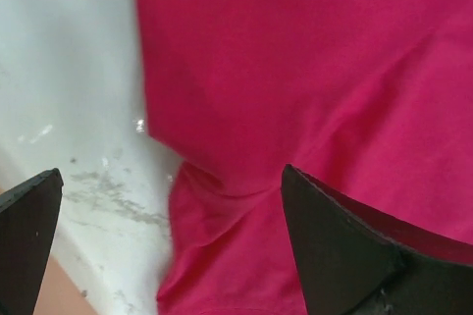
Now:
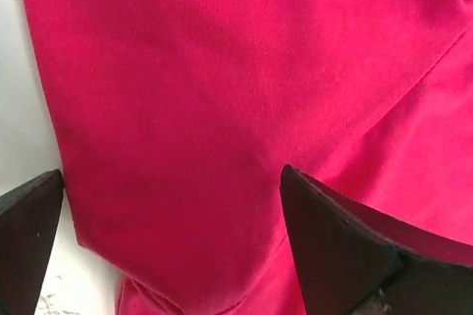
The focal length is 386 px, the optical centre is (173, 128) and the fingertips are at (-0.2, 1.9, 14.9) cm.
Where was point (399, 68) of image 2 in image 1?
[413, 19]
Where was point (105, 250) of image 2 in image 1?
[167, 139]
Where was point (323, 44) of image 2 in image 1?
out of view
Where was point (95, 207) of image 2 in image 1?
[162, 109]
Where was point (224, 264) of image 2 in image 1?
[257, 158]
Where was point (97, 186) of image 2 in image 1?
[165, 94]
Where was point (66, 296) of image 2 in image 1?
[131, 188]
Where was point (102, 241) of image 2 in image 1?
[166, 132]
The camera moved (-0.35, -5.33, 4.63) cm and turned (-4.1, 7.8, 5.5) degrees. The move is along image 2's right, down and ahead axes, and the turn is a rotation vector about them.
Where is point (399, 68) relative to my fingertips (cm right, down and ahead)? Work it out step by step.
Same point in image 1: (413, 19)
Lens distortion: small
Without the rotation = (413, 19) rotated by (4.1, -7.8, -5.5) degrees = (338, -22)
Disparity in y = -22 - 68 = -90 px
Pixels from centre = -22 - 128 = -150 px
Depth = (focal length * move down - pixels from centre * move ahead) / disparity = (386 * (-5.33) - (-150) * 4.63) / (-90) = (-2057.38 - (-694.5)) / (-90) = -1362.88 / (-90) = 15.1 cm
Right of the camera = (x - centre x) * depth / focal length = (399 - 173) * 15.1 / 386 = 8.8 cm
Down from the camera = (y - centre y) * depth / focal length = (68 - 128) * 15.1 / 386 = -2.3 cm
From the fingertips = (right, down, depth) - fingertips = (8.8, -2.3, 15.1) - (-0.2, 1.9, 14.9) = (9.0, -4.2, 0.2) cm
Between the fingers? no
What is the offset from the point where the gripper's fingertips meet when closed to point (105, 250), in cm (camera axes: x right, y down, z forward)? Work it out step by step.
Same point in image 1: (167, 139)
Lens distortion: small
Without the rotation = (167, 139) rotated by (4.1, -7.8, -5.5) degrees = (114, 114)
Disparity in y = 114 - 250 = -136 px
Pixels from centre = 114 - 128 = -14 px
Depth = (focal length * move down - pixels from centre * move ahead) / disparity = (386 * (-5.33) - (-14) * 4.63) / (-136) = (-2057.38 - (-64.82)) / (-136) = -1992.56 / (-136) = 14.7 cm
Right of the camera = (x - centre x) * depth / focal length = (105 - 173) * 14.7 / 386 = -2.6 cm
Down from the camera = (y - centre y) * depth / focal length = (250 - 128) * 14.7 / 386 = 4.6 cm
From the fingertips = (right, down, depth) - fingertips = (-2.6, 4.6, 14.7) - (-0.2, 1.9, 14.9) = (-2.4, 2.7, -0.2) cm
Between the fingers? maybe
